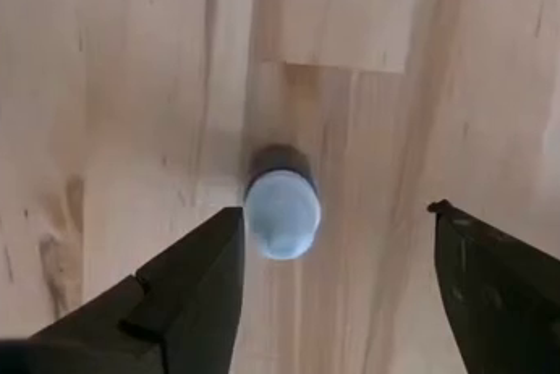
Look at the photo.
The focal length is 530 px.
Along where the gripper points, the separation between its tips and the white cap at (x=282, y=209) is 0.9 centimeters.
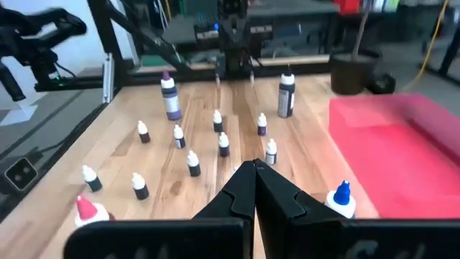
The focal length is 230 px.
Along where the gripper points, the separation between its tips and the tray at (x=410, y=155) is 27.1 centimeters.
